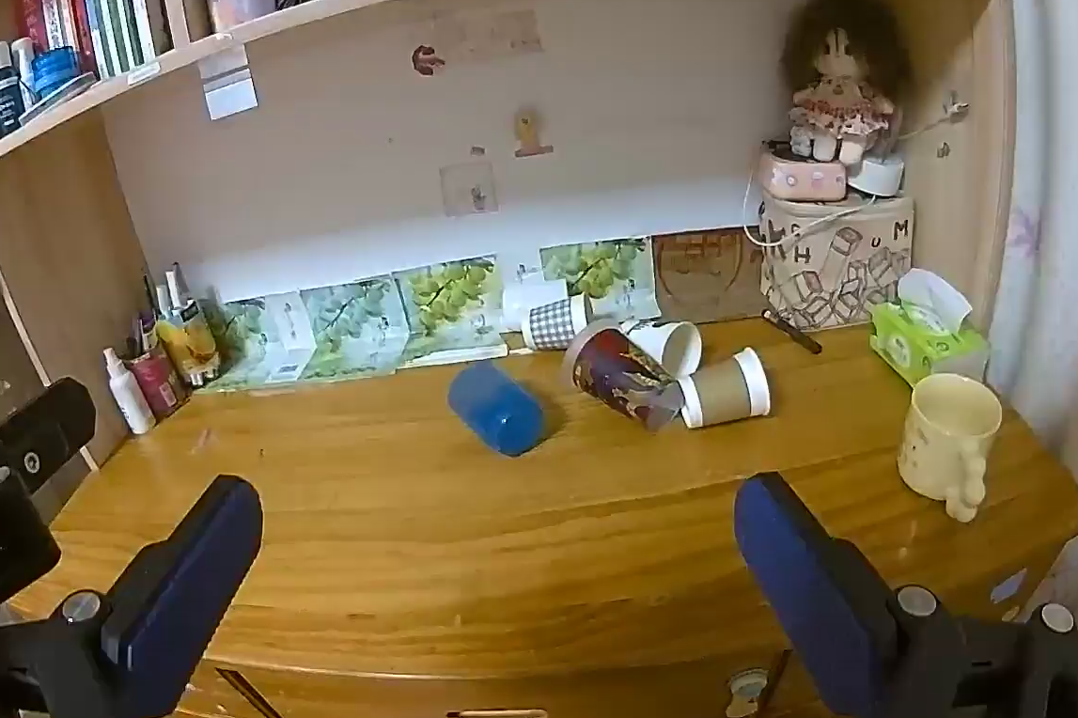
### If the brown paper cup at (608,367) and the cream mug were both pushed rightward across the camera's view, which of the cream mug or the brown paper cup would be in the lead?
the cream mug

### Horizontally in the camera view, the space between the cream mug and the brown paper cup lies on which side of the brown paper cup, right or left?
right

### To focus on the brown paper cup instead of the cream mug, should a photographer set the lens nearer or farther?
farther

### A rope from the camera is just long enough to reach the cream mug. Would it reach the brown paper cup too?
no

